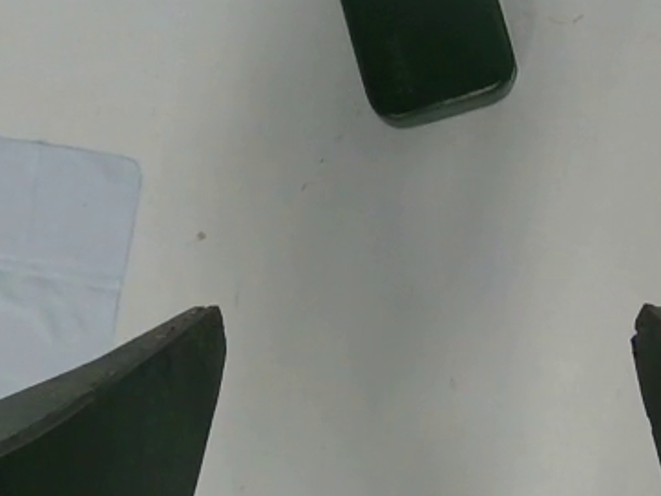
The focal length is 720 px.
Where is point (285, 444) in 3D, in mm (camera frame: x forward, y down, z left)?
(353, 95, 21)

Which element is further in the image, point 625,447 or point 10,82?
point 10,82

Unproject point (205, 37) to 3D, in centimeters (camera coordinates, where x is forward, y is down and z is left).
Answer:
(37.2, -10.7, 6.2)

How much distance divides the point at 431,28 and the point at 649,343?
0.731ft

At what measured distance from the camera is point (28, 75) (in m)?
0.39

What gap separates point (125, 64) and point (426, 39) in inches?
6.27

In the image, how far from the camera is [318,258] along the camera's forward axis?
1.159 feet

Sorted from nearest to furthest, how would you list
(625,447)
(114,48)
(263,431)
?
(625,447) → (263,431) → (114,48)

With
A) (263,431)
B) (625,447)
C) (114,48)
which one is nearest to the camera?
(625,447)

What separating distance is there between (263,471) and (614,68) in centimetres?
25.8

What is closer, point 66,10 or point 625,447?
point 625,447

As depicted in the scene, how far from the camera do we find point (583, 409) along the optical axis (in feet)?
1.05

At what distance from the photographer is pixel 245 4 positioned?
0.37m

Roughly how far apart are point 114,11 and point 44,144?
7.7cm

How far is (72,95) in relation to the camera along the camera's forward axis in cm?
38.7

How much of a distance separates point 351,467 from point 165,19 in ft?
0.80

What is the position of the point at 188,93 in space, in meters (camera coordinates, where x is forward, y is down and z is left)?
(0.373, -0.078, 0.070)

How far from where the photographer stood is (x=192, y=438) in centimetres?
13.6

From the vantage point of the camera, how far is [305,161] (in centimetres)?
35.7

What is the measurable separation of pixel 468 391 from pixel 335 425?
6.6 cm

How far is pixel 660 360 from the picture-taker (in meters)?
0.13

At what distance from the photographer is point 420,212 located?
0.34 m

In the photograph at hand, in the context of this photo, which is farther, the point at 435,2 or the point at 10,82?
the point at 10,82
